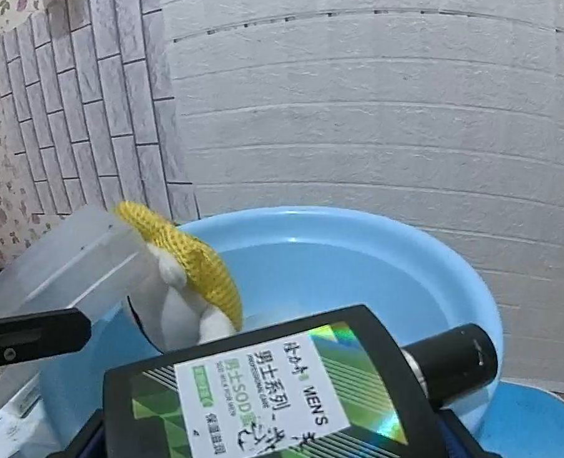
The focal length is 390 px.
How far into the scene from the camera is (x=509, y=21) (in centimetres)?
46.7

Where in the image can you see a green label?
[267,431]

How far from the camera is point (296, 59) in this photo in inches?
24.60

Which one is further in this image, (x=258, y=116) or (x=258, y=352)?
(x=258, y=116)

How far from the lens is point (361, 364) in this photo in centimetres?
9.7

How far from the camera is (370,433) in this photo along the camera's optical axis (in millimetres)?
82

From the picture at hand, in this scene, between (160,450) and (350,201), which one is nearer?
(160,450)

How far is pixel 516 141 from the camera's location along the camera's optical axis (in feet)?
1.800

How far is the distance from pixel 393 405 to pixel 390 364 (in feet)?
0.041

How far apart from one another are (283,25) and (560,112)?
0.484 m

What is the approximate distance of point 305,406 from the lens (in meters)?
0.088

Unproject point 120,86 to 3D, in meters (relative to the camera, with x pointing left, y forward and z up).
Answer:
(0.346, 0.756, 0.329)

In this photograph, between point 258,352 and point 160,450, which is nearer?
point 160,450

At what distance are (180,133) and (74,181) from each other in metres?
0.391

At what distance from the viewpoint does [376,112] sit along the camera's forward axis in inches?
24.47

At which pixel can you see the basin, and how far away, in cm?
[373,269], 27.6 cm

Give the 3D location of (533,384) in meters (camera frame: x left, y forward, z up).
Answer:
(-0.610, 0.719, -0.339)

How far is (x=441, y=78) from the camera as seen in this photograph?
55.6 cm

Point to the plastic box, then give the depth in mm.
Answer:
[60, 281], 155 mm

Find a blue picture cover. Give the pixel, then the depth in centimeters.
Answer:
[529,443], 18.4 centimeters

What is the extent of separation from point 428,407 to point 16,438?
30.5cm
